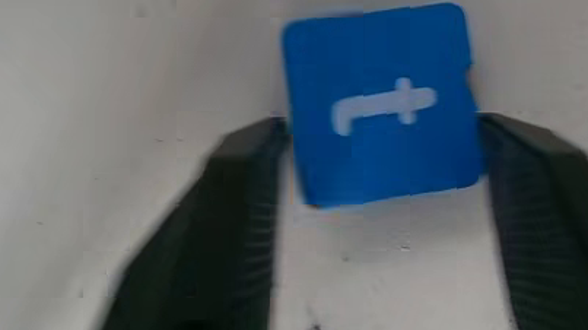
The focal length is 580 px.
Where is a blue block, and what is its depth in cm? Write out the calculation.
Location: (384, 110)
Endpoints: (372, 13), (393, 196)
Apparent size = √((393 − 372)² + (196 − 13)²) = 184 px
True size ≈ 3.1 cm
Distance from the camera = focal length × true size / apparent size = 580 × 3.1 / 184 = 9.8 cm
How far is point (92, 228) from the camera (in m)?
0.102
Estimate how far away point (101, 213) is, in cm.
10.3
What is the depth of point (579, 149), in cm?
7.9
